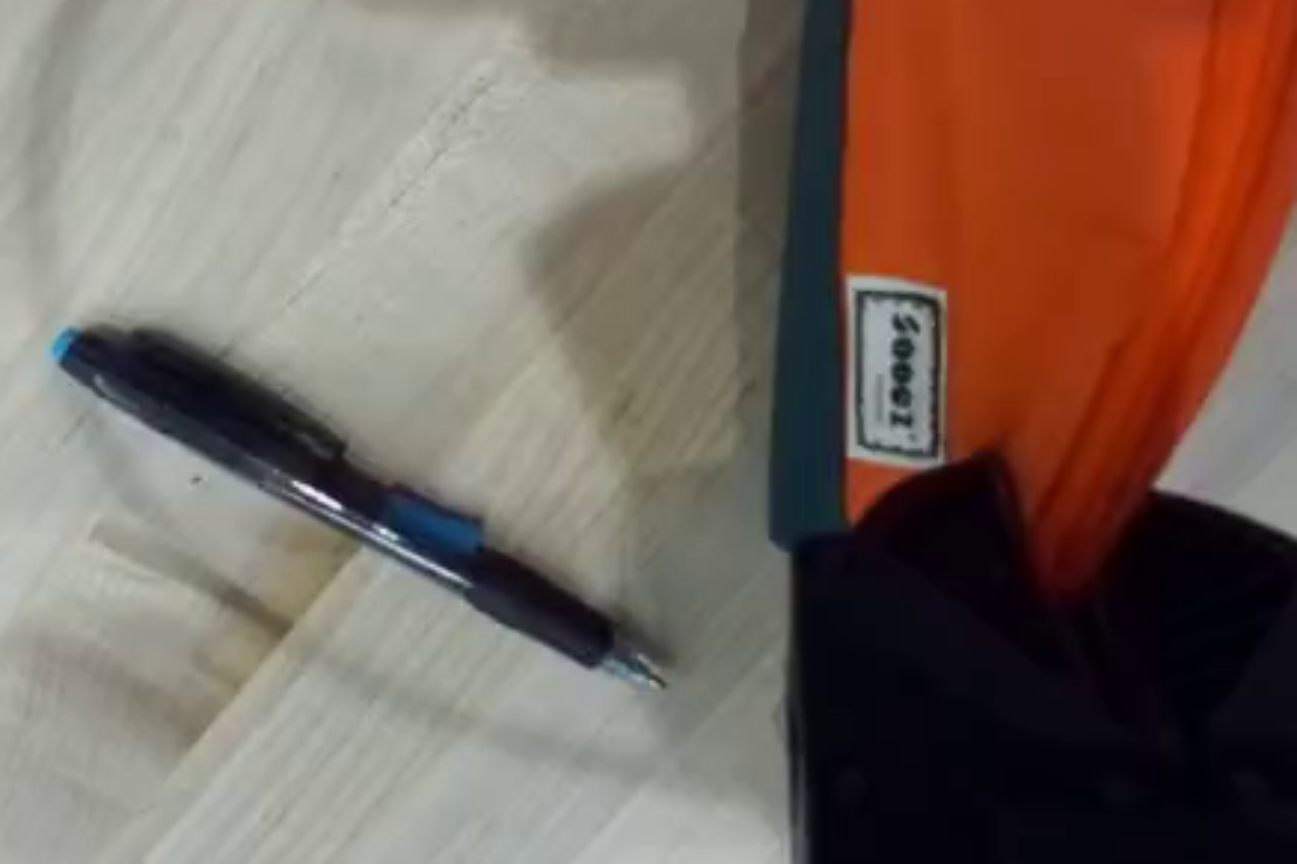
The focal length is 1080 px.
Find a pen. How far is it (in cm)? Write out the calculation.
Position in the image: (203, 405)
Edge pixels: (68, 330), (643, 651)
Apparent size = √((643 - 68)² + (651 - 330)²) = 659 px
Physical size ≈ 13.9 cm
Distance = focal length × physical size / apparent size = 1080 × 13.9 / 659 = 22.8 cm
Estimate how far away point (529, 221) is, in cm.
22.9
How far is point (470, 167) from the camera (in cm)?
22.4
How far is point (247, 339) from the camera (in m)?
0.226
